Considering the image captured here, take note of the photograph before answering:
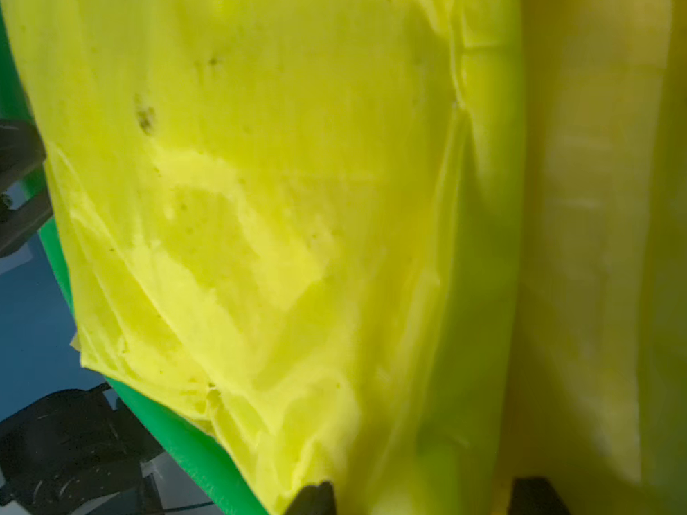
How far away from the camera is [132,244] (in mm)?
139

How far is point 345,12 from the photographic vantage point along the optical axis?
81mm

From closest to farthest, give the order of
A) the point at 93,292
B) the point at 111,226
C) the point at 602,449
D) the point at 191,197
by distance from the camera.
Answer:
1. the point at 602,449
2. the point at 191,197
3. the point at 111,226
4. the point at 93,292

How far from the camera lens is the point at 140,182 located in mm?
129

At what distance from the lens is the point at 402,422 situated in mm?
93

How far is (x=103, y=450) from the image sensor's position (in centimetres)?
43.0

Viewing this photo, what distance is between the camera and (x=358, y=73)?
82 millimetres

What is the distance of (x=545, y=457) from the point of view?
0.312 feet

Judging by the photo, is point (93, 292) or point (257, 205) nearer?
point (257, 205)

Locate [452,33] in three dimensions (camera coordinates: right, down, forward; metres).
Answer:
(0.017, -0.032, 0.070)

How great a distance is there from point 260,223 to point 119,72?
0.06 metres

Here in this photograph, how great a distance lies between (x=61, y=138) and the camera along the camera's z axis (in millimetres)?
166

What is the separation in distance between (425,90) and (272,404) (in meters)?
0.07

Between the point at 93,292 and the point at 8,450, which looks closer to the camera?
the point at 93,292

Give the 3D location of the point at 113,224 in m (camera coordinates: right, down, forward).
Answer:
(-0.065, -0.009, 0.147)

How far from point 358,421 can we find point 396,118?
5.9 cm

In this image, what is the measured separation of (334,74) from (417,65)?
1.6 centimetres
